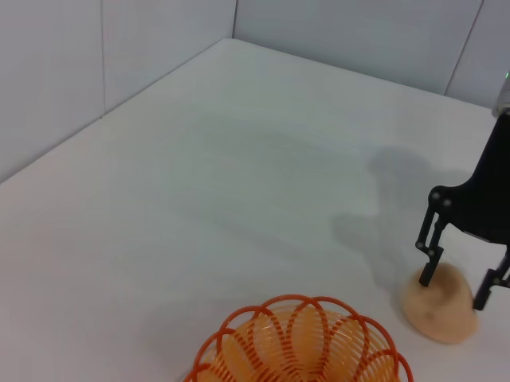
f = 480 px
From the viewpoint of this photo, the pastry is 39.1 cm away.
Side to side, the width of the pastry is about 5.6 cm.
